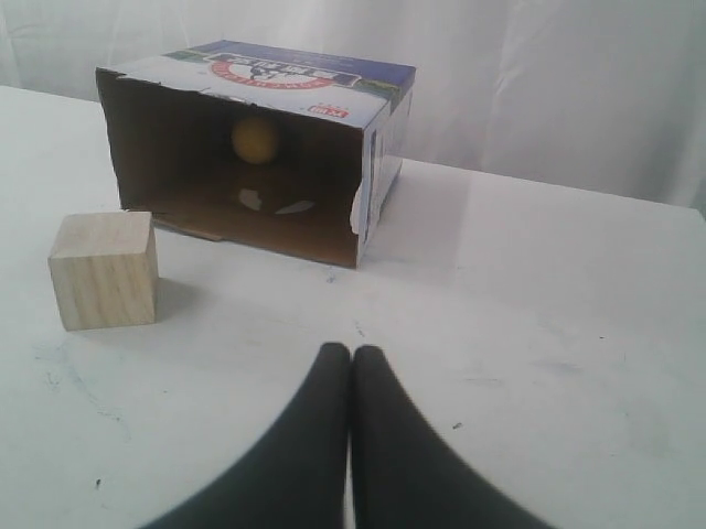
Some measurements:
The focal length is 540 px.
From where the camera sits, does the point at x=521, y=33 lie nearer than the point at x=558, y=387? -> nope
How far does the point at x=581, y=204 lie from the point of view of this shot? Tell me briefly. -> I'd say 64.7 centimeters.
Say whether the point at x=483, y=322 is located less than 100 centimeters from the camera that shot this. -> yep
What's the straight distance from the point at x=521, y=33 over to the point at x=68, y=371? Tell me briefly. -> That's roughly 63.8 centimeters.
